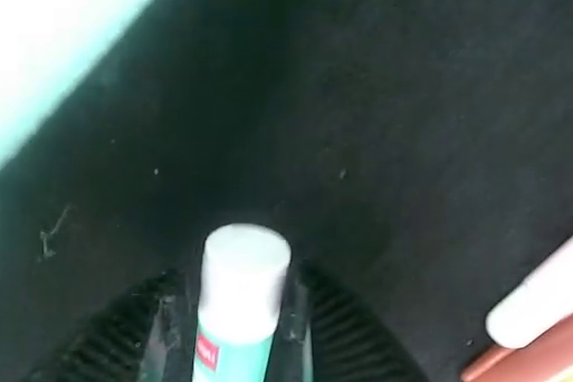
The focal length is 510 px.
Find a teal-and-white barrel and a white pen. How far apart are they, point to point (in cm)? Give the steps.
Teal-and-white barrel: pixel (234, 335), depth ≈ 11.9 cm
White pen: pixel (545, 289), depth ≈ 13.1 cm
Offset in the image plane ≈ 8.1 cm
Depth offset = 13.1 − 11.9 = 1.2 cm
Total distance = √(offset in the image plane² + depth offset²) = √(8.1² + 1.2²) = 8.2 cm
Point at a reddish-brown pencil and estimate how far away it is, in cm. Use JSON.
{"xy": [529, 357], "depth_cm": 14.1}
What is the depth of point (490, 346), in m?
0.147
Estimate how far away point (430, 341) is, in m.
0.147
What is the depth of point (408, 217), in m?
0.127
